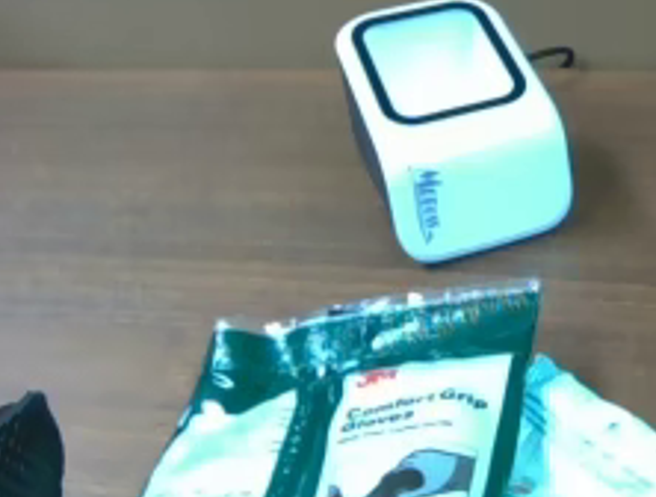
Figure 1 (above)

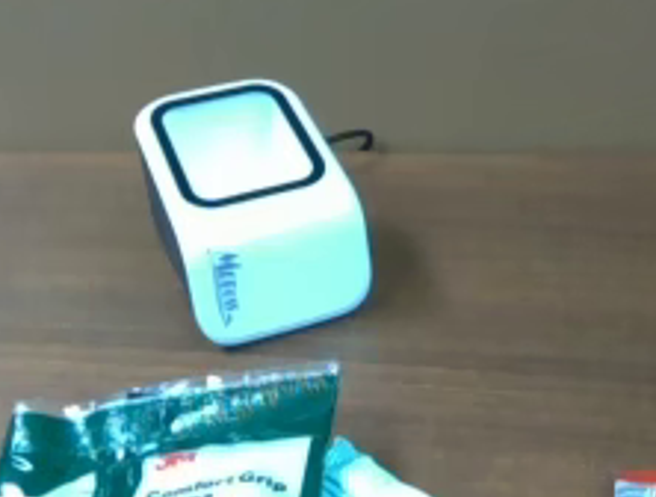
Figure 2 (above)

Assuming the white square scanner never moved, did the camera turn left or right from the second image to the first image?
Left
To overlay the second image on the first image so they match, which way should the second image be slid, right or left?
Right
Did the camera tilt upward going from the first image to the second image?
Yes
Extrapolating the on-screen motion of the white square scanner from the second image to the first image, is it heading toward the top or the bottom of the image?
The top
